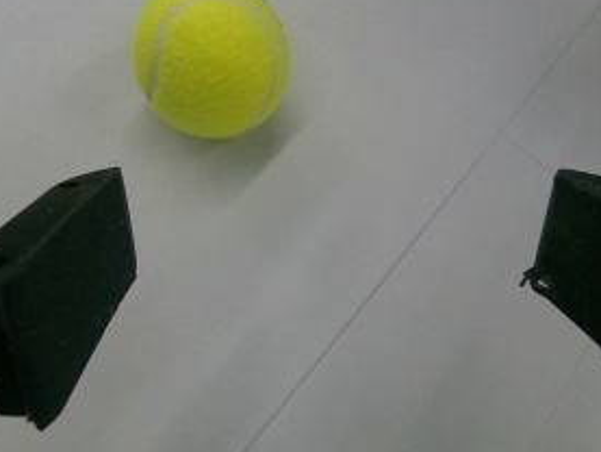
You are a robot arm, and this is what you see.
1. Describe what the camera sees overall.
The camera looks at a pale, smooth surface crossed by thin dark lines, with soft shadows on it. A fuzzy yellow-green tennis ball sits near the top left, partly cut off by the edge of the view. Two dark gripper jaws reach in from the left and right sides.
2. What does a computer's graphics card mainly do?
It produces the images that are shown on the screen.
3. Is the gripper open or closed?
It is open.
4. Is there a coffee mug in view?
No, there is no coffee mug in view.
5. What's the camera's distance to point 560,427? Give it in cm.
20.0 cm
